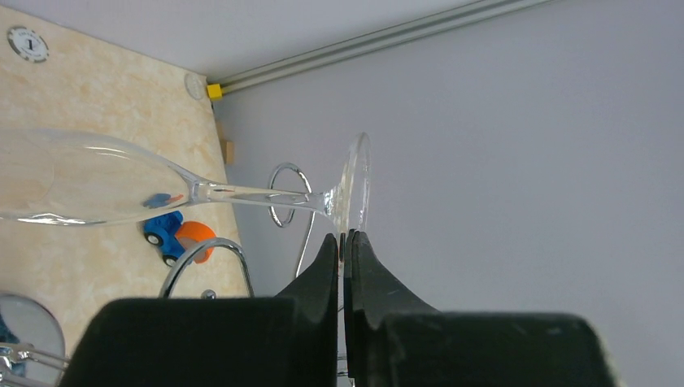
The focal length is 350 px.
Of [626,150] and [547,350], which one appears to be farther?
[626,150]

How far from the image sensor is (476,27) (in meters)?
0.651

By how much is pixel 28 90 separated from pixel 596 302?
3.018ft

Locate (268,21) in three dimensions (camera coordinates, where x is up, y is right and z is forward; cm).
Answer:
(27.7, -11.8, 56.6)

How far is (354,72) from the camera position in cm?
72.3

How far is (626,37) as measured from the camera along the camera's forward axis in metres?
0.587

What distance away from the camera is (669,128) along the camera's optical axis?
57.9 cm

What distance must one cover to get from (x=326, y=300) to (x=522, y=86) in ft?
2.269

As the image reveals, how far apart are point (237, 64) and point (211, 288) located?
0.440 m

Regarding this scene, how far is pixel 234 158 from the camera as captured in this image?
0.819m

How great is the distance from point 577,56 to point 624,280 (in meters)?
0.410

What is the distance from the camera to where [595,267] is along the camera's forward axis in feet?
2.068

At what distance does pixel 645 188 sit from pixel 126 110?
86.5 cm

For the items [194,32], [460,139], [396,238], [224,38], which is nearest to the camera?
[194,32]

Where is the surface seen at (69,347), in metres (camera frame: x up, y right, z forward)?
(-0.175, -0.309, 0.399)

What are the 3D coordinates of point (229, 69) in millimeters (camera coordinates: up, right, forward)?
(258, -233, 732)

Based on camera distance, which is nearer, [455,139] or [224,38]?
[224,38]

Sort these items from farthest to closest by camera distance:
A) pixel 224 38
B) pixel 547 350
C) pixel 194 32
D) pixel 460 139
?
pixel 460 139 > pixel 224 38 > pixel 194 32 > pixel 547 350

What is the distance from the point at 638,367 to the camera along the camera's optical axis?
62.7 cm

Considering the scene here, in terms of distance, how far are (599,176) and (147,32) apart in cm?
78.1

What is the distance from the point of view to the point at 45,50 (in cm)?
43.0

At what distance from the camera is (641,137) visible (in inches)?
23.32

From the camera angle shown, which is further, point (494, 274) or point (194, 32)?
point (494, 274)
